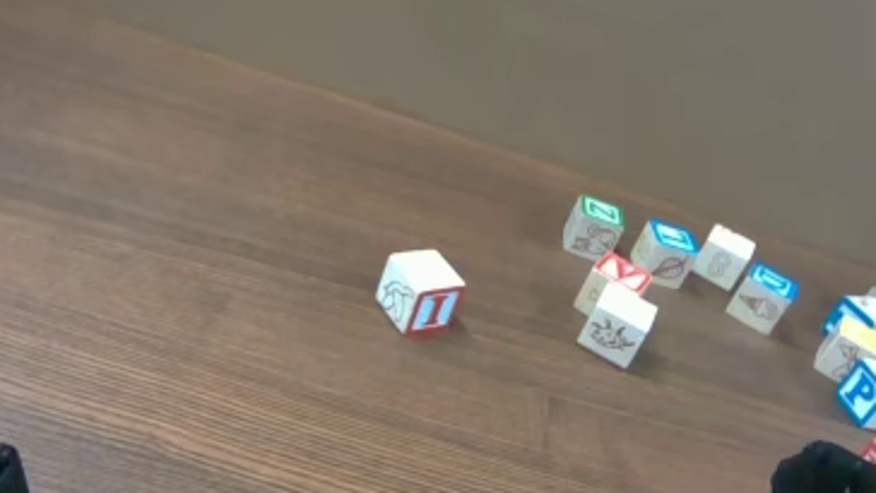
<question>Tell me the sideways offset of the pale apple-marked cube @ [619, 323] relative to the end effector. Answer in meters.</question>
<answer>For the pale apple-marked cube @ [619, 323]: 0.107 m to the right.</answer>
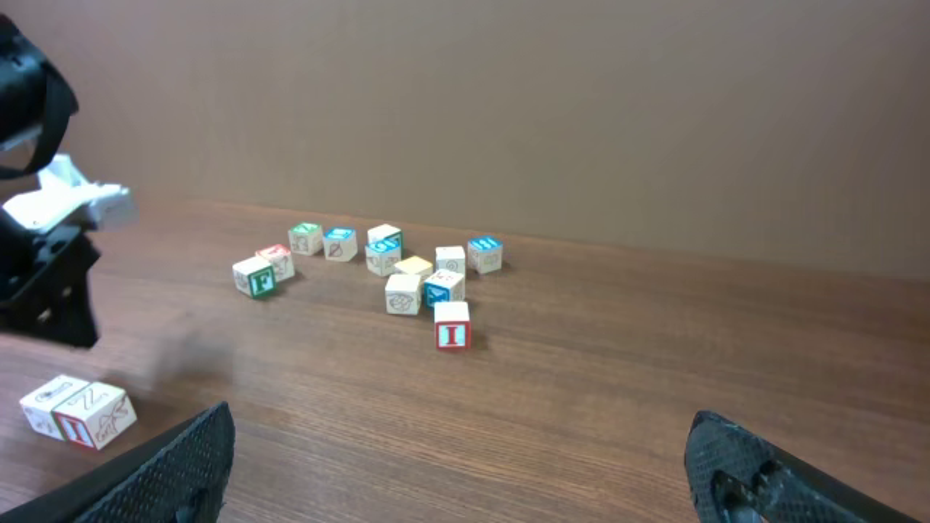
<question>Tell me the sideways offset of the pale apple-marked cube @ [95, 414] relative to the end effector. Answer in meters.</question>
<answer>For the pale apple-marked cube @ [95, 414]: 0.240 m to the left.</answer>
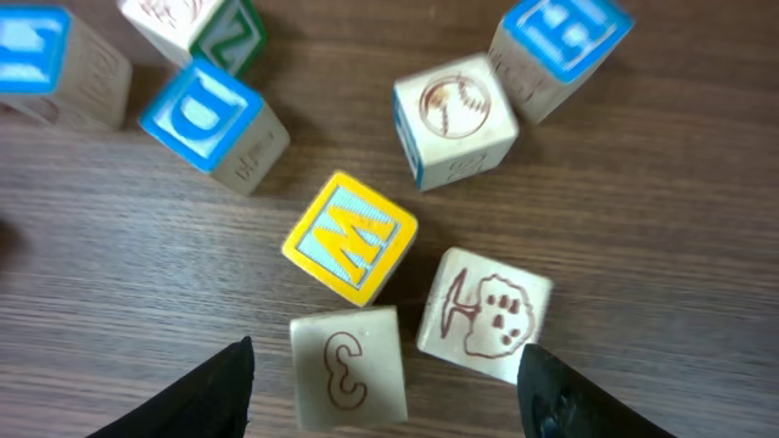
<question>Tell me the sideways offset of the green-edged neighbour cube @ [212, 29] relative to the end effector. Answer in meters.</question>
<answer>For the green-edged neighbour cube @ [212, 29]: 0.061 m to the left.</answer>
